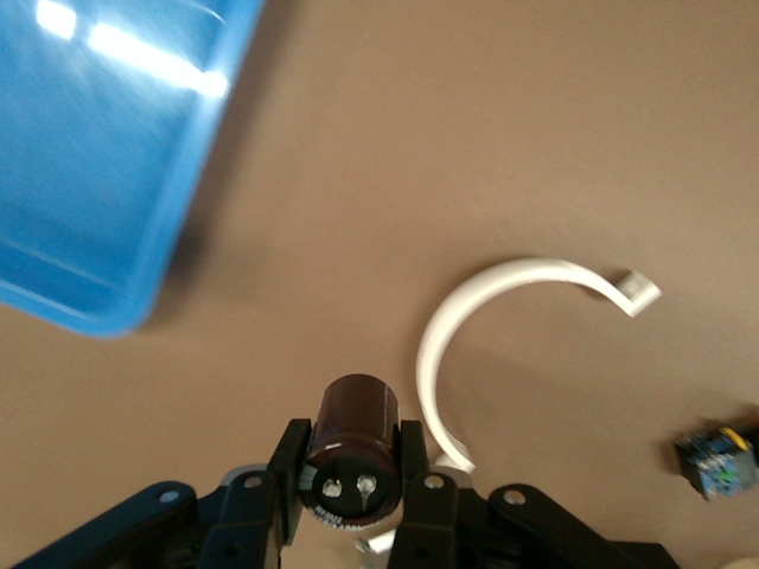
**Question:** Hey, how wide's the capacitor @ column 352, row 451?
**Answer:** 2.8cm.

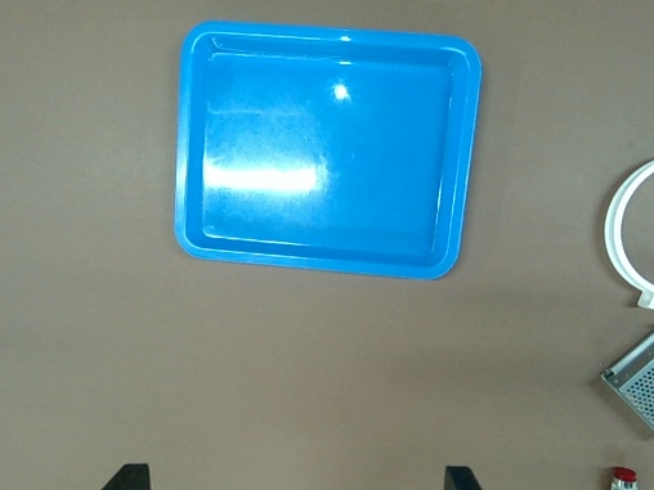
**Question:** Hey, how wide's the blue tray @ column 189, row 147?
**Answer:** 33.4cm.

